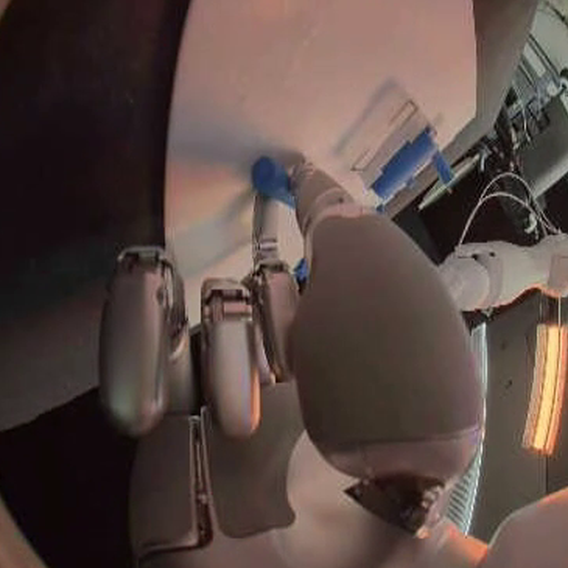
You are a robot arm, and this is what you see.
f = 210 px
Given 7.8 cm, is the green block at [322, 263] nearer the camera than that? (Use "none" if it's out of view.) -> none
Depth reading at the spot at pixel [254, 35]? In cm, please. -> 4.6
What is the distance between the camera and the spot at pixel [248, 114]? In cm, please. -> 7.2
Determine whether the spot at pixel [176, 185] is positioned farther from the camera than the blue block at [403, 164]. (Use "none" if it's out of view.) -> No
